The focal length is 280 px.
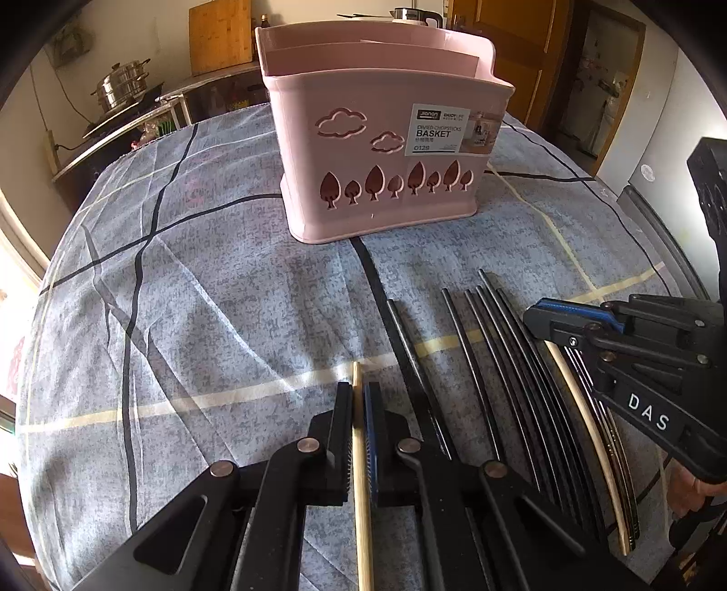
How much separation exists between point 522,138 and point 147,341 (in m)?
0.499

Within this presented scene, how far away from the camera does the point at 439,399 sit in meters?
0.125

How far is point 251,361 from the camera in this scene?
0.433 ft

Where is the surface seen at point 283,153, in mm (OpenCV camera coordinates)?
(-42, -90, 129)

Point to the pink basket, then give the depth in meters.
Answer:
(377,137), 0.126 meters

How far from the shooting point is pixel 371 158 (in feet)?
0.452

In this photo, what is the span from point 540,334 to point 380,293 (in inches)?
3.75

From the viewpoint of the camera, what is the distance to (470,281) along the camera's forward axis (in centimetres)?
16.2

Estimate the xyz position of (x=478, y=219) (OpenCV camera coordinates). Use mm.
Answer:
(90, -75, 190)

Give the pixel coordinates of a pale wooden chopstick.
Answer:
[362,478]

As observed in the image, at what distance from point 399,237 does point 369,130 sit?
0.242 ft

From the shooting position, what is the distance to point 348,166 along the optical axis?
139 millimetres

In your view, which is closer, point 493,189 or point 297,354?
point 297,354

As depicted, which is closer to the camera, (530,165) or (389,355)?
(389,355)

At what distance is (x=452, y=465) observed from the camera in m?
0.071

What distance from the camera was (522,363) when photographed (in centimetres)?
13.5

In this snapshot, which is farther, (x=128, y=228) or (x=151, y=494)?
(x=128, y=228)

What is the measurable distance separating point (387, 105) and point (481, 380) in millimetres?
147

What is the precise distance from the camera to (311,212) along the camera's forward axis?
0.528 feet
